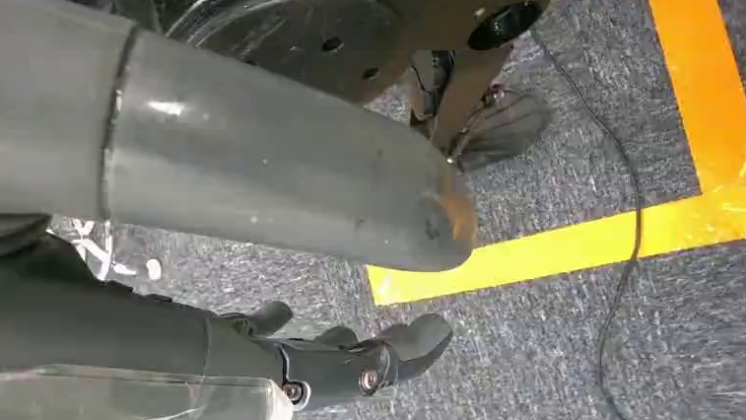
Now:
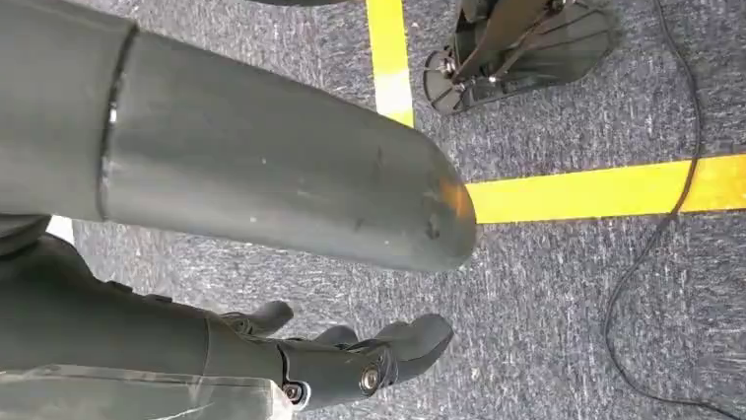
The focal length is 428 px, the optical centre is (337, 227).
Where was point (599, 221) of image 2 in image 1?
[569, 275]
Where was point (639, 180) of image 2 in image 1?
[596, 234]
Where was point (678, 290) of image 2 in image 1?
[656, 331]
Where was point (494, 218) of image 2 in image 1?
[473, 285]
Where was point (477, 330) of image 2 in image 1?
[478, 398]
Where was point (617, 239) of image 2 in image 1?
[589, 290]
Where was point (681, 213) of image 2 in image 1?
[639, 259]
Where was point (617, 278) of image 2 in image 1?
[598, 327]
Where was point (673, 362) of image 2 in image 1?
[670, 404]
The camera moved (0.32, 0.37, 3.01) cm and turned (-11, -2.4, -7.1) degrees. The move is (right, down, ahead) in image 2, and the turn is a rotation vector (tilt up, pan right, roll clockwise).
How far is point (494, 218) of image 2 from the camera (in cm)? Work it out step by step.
In image 1: (473, 285)
Lens distortion: small
Without the rotation = (473, 285) rotated by (11, 2.4, 7.1) degrees = (488, 220)
Disparity in x = 488 - 494 = -6 px, too small to triangulate
Depth ≈ 61.5 cm
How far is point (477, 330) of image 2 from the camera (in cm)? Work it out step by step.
In image 1: (478, 398)
Lens distortion: small
Without the rotation = (478, 398) rotated by (11, 2.4, 7.1) degrees = (473, 326)
Disparity in x = 473 - 477 = -4 px, too small to triangulate
Depth ≈ 64.4 cm
